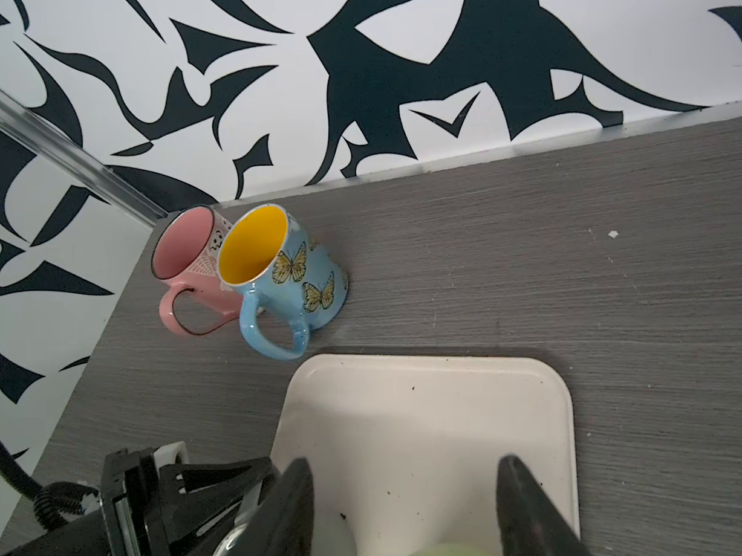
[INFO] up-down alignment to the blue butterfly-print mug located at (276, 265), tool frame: 0.092 m down.
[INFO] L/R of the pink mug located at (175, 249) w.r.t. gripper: Left.
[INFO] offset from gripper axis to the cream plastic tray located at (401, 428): 0.010 m to the left, then 0.208 m down.
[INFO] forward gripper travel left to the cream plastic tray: 0.189 m.
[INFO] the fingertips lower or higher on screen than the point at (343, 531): Higher.
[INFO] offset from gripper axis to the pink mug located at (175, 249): 0.264 m to the left, then 0.121 m down.
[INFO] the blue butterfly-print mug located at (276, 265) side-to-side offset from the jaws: 0.123 m to the left.
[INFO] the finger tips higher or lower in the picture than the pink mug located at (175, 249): Lower.
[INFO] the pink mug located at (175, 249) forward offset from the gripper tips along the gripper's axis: 0.336 m.
